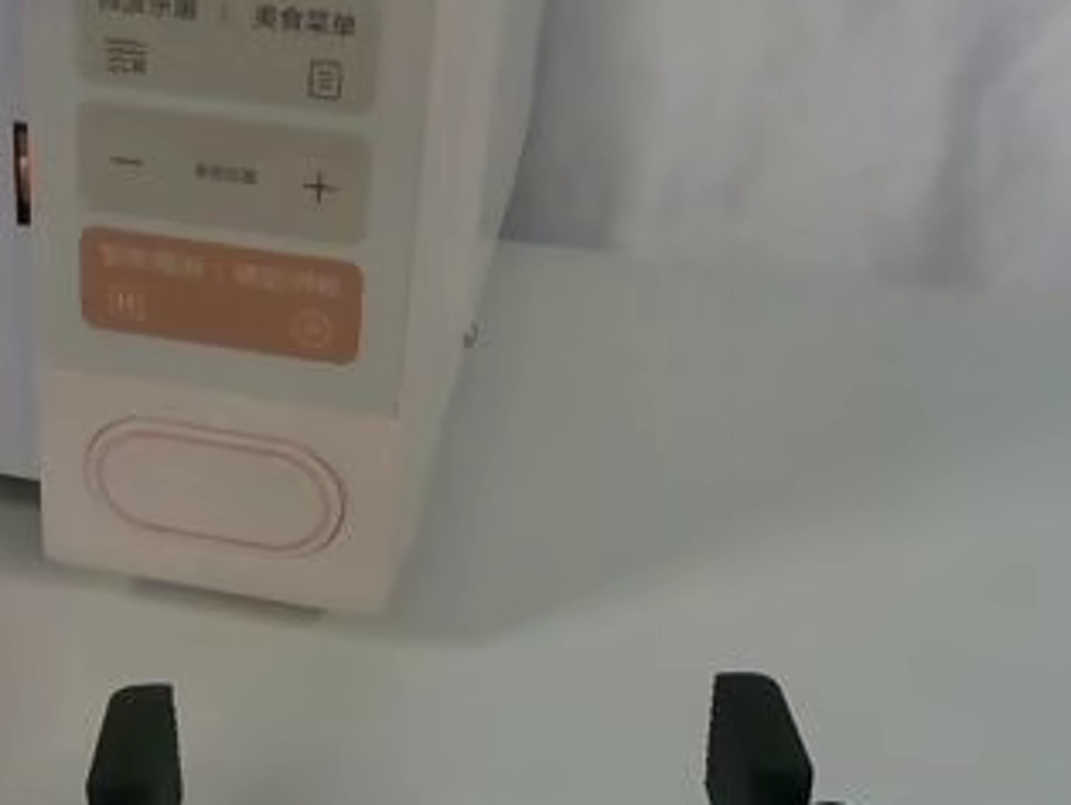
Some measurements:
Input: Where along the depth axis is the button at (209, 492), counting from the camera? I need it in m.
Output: 0.293 m
